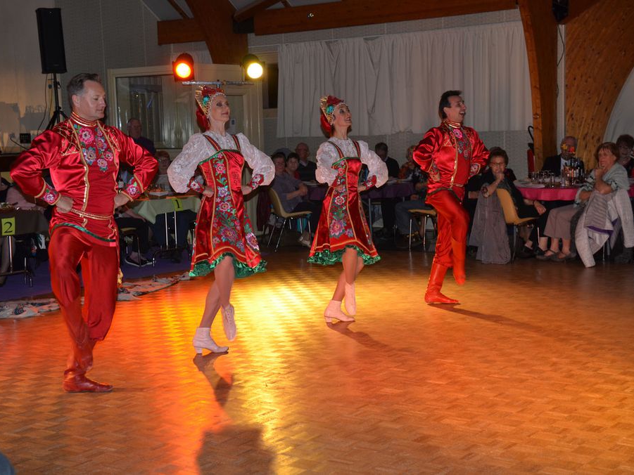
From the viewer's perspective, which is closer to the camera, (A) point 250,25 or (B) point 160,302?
(B) point 160,302

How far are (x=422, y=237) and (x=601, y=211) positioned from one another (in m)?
2.68

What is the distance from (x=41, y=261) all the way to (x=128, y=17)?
540 cm

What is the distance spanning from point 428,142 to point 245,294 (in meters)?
2.16

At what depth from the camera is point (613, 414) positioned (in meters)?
4.09

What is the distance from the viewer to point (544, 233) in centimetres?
919

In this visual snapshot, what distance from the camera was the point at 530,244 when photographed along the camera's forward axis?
9485 mm

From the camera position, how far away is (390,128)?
1254 cm

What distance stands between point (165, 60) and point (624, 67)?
711 centimetres

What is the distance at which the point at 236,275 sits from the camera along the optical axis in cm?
529

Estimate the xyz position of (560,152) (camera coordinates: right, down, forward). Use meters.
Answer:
(3.12, -1.09, 11.25)

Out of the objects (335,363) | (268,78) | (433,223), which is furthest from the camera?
(268,78)

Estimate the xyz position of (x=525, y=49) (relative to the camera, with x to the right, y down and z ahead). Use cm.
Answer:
(269, -244, 1135)

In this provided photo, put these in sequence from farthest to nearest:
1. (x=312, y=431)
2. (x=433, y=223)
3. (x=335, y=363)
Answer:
(x=433, y=223) → (x=335, y=363) → (x=312, y=431)

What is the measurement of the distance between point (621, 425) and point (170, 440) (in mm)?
2016

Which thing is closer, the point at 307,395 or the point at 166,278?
the point at 307,395

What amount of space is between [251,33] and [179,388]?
9.55 meters

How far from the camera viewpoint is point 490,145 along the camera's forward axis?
467 inches

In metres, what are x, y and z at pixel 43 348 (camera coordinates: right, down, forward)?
(-1.81, 0.74, 5.79)

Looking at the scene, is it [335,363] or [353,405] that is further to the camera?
[335,363]

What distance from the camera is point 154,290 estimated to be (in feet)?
26.0

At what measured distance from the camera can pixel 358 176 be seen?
20.3 feet

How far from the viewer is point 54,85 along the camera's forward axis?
11159mm
